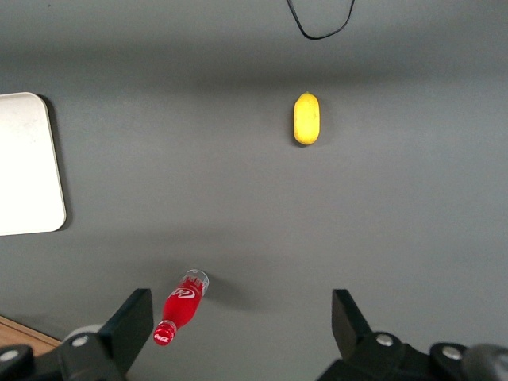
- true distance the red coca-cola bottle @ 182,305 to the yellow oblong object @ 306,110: 364 mm
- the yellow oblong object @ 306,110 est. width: 41 mm
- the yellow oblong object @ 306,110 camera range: 507 mm
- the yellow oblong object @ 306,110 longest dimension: 87 mm
